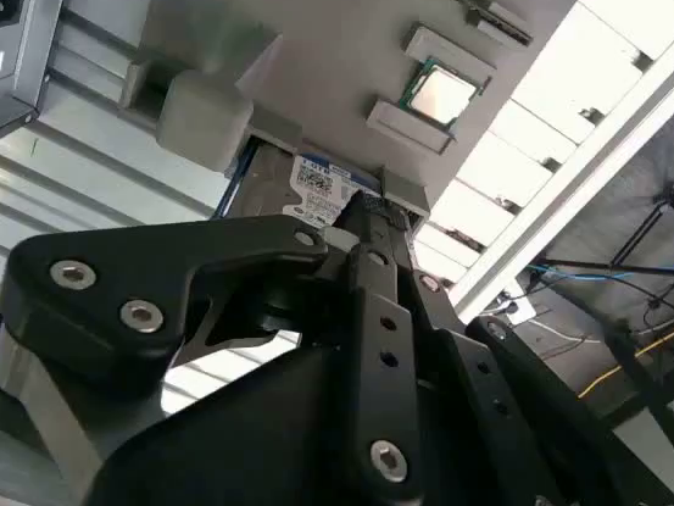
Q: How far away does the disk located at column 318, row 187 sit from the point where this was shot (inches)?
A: Approximately 10.7 in.
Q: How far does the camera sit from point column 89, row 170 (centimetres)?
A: Somewhere near 34.7 cm.
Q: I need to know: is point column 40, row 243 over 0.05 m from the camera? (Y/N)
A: Y
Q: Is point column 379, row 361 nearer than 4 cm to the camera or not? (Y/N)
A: N
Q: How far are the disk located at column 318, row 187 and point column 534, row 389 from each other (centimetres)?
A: My estimate is 18.8 cm.
